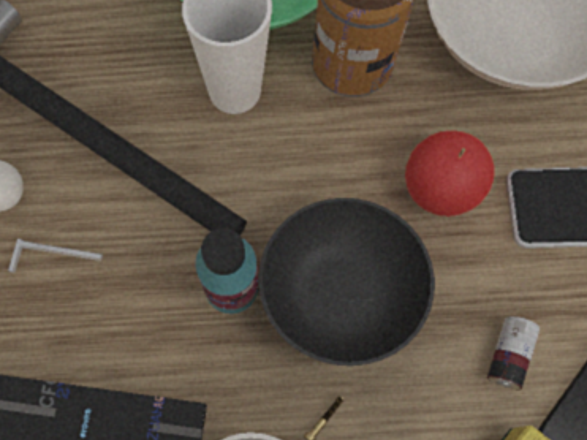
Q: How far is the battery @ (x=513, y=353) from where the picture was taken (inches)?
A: 19.6 inches.
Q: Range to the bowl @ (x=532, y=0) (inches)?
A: 25.2 inches.
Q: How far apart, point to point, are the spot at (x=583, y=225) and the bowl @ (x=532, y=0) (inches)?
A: 8.7 inches.
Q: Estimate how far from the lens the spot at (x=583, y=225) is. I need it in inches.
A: 21.9 inches.
